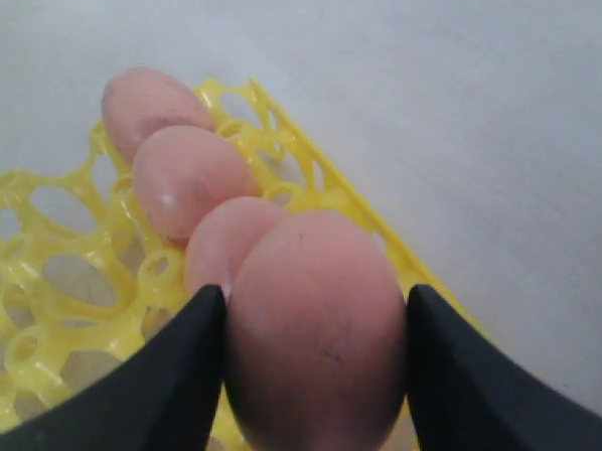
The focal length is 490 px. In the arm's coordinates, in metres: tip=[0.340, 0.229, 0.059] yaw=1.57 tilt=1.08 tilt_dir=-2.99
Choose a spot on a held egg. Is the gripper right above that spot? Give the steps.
Held egg: pixel (317, 340)
Spot straight below the gripper: (318, 320)
Error right in the picture ≈ 0.005 m
Error up in the picture ≈ -0.015 m
Picture right, in the arm's axes = (cos(yaw), sin(yaw)) = (cos(1.57), sin(1.57)) = (0.001, 1.000)
Picture up, in the arm's axes = (-sin(yaw), cos(yaw)) = (-1.000, 0.001)
Move = error right · picture right + error up · picture up = 0.005 · (0.001, 1.000) + (-0.015) · (-1.000, 0.001) = (0.015, 0.005) m
Target = tip + move = (0.340, 0.229) + (0.015, 0.005) = (0.355, 0.234) m
Length of the move = √(0.015² + 0.005²) = 0.016 m
Lined up (within 0.02 m)? 0.016 < 0.02, so yes
